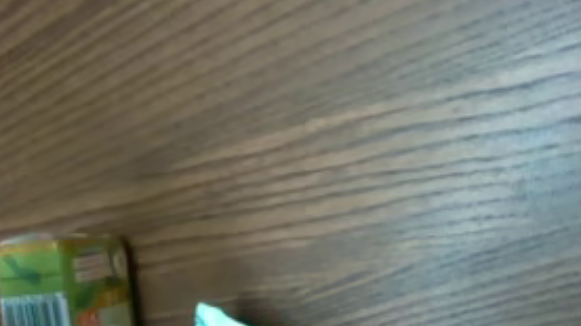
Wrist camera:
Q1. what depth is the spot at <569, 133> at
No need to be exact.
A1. 27 cm

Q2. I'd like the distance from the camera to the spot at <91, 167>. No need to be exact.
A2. 37 cm

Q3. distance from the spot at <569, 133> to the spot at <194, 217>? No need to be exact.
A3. 18 cm

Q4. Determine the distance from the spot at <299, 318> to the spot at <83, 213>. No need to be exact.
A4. 14 cm

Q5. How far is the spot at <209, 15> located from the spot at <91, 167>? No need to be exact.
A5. 10 cm

